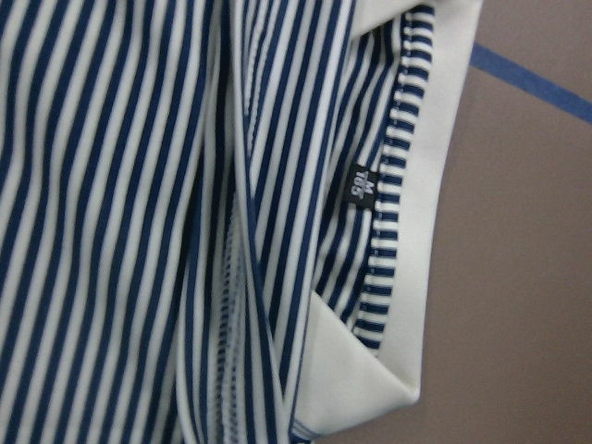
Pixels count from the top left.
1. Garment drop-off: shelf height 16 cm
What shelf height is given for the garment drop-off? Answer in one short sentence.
The shelf height given for the garment drop-off is 16 cm.
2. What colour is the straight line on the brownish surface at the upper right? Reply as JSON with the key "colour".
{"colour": "blue"}
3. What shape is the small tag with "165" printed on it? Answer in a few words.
Roughly rectangular
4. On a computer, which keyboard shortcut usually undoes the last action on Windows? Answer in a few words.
Ctrl + Z
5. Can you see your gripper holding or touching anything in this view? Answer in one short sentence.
No, none of my gripper is visible in this view, so I can't see it holding or touching anything.
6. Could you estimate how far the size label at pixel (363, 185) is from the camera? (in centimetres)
around 15.2 cm
